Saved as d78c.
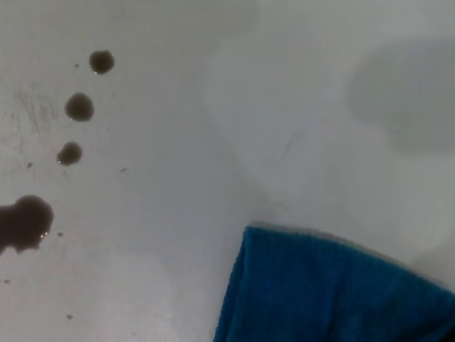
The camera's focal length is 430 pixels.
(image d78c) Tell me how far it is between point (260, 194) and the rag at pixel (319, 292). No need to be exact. About 52 mm.
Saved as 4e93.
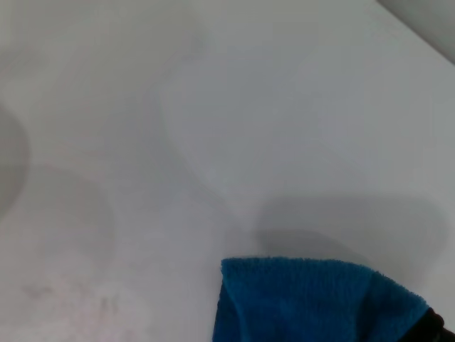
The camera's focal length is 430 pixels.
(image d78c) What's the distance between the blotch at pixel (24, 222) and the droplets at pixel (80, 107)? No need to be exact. About 62 mm.
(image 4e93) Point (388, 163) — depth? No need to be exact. About 254 mm.
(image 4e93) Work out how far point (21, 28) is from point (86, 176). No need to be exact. About 95 mm.
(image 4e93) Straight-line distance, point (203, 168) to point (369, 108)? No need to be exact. About 112 mm.
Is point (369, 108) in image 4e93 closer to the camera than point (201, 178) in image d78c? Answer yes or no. No.
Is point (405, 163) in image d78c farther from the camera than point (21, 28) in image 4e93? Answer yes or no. No.
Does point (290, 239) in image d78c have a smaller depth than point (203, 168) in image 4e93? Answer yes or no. Yes.
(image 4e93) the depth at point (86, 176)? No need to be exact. About 220 mm.
